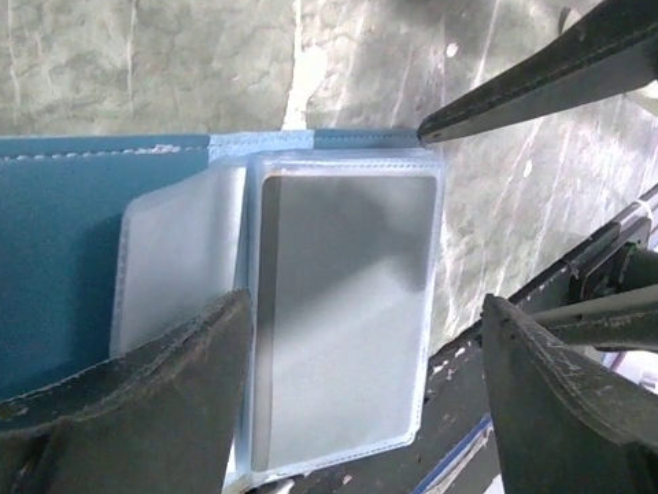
The lateral offset of the blue cover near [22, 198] from the gripper fingertips is 6 centimetres left.
